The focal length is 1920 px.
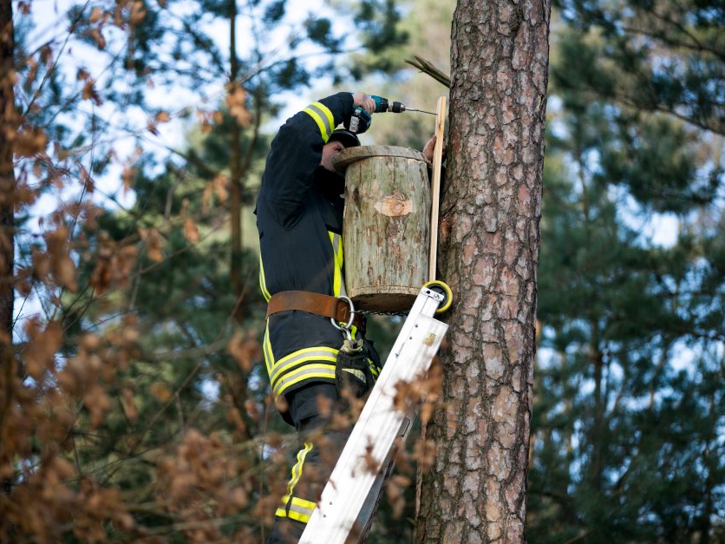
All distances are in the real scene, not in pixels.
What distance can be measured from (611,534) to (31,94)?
381 inches

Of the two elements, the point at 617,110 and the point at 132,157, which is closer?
the point at 132,157

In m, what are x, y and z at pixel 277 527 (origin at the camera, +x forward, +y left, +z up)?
(7.82, 0.35, -1.04)

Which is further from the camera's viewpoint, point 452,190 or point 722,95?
point 722,95

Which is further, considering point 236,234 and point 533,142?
point 236,234

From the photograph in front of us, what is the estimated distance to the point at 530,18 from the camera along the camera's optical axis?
329 inches

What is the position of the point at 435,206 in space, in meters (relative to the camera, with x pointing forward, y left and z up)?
(8.20, -0.31, 0.28)

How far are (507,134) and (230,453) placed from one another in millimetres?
2665

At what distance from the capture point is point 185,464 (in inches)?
208

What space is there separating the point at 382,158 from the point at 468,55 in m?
0.60

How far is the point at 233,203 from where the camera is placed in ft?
62.3

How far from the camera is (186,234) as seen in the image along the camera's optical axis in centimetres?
667

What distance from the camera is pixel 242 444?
5935 mm

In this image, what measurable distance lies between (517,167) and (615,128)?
14534mm

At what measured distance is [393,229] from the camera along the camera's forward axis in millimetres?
8148

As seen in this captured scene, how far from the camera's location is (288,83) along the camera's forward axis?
1880 cm

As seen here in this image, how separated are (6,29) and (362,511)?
9.22ft

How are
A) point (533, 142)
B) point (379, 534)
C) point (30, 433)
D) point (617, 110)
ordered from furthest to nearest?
point (617, 110) → point (379, 534) → point (533, 142) → point (30, 433)

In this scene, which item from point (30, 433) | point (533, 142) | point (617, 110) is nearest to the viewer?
point (30, 433)

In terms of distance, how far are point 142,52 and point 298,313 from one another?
9.86 meters

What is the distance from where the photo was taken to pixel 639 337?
19.6 meters

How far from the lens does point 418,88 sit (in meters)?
31.0

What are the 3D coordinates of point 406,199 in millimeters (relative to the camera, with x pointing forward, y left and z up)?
(8203, -188, 312)
